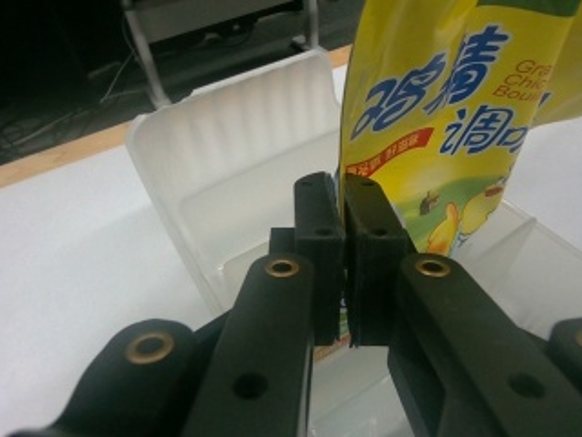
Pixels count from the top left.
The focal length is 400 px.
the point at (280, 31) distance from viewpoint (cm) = 214.3
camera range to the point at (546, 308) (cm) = 20.4
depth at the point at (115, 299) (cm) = 23.3
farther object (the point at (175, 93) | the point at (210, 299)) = point at (175, 93)
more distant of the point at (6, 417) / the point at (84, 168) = point at (84, 168)
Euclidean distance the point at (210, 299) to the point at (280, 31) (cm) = 219.1
